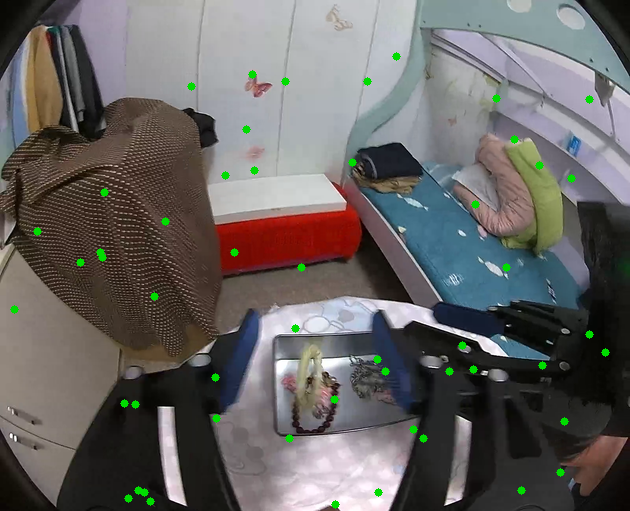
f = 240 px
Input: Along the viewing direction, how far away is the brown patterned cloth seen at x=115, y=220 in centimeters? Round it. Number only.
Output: 34
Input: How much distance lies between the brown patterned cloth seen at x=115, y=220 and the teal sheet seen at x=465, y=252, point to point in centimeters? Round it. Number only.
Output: 115
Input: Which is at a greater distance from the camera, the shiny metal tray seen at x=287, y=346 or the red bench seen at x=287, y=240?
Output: red bench
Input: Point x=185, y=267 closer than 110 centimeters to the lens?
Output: yes
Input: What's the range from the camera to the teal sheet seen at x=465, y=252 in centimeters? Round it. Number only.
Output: 88
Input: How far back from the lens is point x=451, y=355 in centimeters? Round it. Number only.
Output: 11
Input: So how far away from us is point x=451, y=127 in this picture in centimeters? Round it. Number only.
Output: 126
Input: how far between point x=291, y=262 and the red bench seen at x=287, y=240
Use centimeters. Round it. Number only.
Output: 16
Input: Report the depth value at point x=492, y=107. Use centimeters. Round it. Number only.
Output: 119
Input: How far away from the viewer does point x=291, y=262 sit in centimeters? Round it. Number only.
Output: 121
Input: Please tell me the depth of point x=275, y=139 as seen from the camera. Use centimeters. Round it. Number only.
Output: 109
